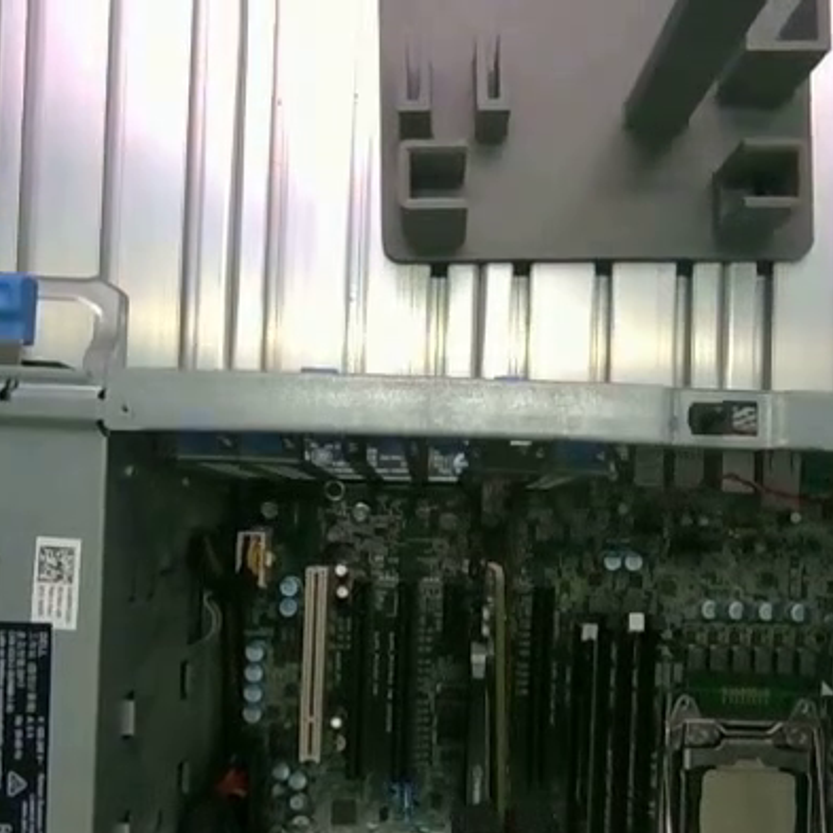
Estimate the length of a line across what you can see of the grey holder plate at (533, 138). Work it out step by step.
Actual size ≈ 20.5 cm
Edges: (382, 131), (808, 131)
Size in the image = 808 − 382 = 426 px
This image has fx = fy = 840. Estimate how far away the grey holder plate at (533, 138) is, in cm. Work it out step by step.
Distance = focal length × actual size ÷ size in the image = 840 × 20.5 ÷ 426 = 40.4 cm
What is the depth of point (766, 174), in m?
0.377
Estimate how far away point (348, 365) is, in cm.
40.3
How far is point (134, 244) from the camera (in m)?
0.402
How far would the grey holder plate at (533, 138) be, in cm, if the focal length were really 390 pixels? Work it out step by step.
Distance = focal length × actual size ÷ size in the image = 390 × 20.5 ÷ 426 = 18.8 cm
